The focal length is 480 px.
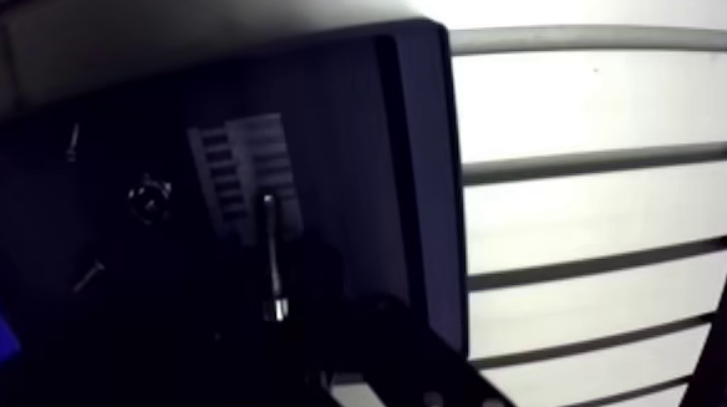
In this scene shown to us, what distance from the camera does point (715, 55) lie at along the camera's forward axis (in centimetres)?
15.3

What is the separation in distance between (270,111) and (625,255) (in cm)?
16.9

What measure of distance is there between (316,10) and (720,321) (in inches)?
10.74

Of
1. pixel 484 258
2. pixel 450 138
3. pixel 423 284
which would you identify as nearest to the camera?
pixel 450 138

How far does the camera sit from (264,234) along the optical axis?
17.4 centimetres

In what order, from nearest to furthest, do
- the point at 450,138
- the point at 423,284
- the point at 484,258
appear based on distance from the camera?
the point at 450,138
the point at 423,284
the point at 484,258

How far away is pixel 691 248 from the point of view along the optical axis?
0.20m

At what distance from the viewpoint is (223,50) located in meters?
0.16

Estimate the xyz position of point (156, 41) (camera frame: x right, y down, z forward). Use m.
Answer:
(-0.075, -0.059, 0.155)

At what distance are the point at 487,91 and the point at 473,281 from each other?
8.3 centimetres

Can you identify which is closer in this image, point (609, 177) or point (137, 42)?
point (137, 42)

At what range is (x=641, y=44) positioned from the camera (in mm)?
160

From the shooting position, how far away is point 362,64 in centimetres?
15.5

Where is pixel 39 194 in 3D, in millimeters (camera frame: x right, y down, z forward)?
(-142, -4, 174)

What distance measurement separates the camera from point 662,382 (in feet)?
0.78

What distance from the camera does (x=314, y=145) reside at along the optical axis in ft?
0.55

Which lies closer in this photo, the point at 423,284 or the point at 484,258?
the point at 423,284

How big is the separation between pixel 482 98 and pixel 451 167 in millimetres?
36

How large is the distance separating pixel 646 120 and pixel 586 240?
58 millimetres

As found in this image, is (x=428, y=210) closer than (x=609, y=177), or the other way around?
(x=428, y=210)

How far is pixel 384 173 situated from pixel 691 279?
170mm

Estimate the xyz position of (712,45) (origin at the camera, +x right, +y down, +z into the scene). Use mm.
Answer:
(152, -69, 158)

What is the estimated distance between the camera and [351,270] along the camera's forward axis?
0.19 meters
